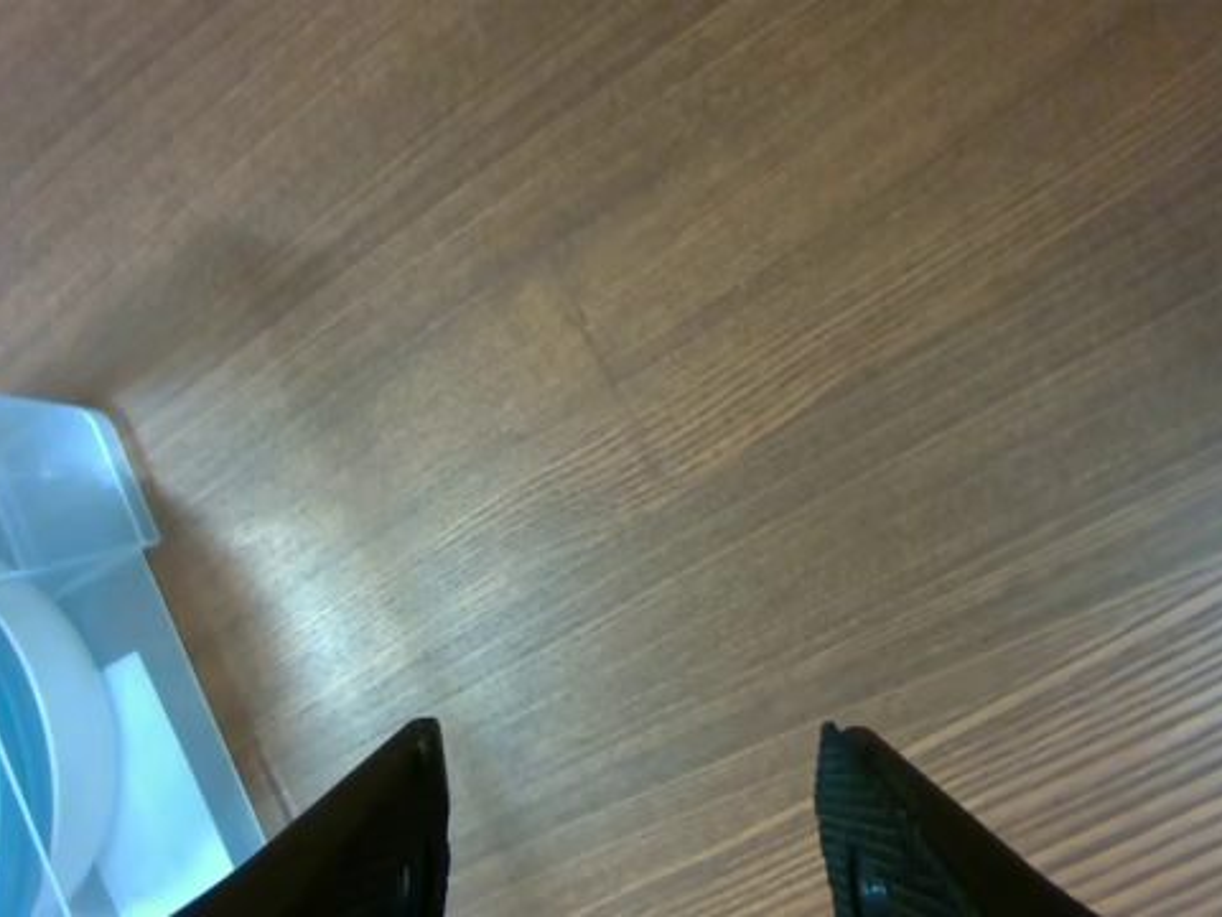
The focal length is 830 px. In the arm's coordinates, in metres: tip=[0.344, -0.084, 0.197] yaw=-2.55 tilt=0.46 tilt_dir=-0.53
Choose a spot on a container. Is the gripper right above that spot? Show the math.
Container: pixel (47, 801)
Going straight down, the gripper lands at: (777, 545)
Offset right in the picture ≈ -0.260 m
Offset up in the picture ≈ -0.096 m
Picture right, in the arm's axes = (cos(yaw), sin(yaw)) = (cos(-2.55), sin(-2.55)) = (-0.830, -0.558)
Picture up, in the arm's axes = (-sin(yaw), cos(yaw)) = (0.558, -0.830)
Move = offset right * picture right + offset up * picture up = -0.260 * (-0.830, -0.558) + (-0.096) * (0.558, -0.830) = (0.162, 0.225) m
New position = tip + move = (0.344, -0.084) + (0.162, 0.225) = (0.506, 0.141) m
Distance to move = sqrt(0.162^2 + 0.225^2) = 0.277 m
Lined up (within 0.02 m)? 0.277 >= 0.02, so no
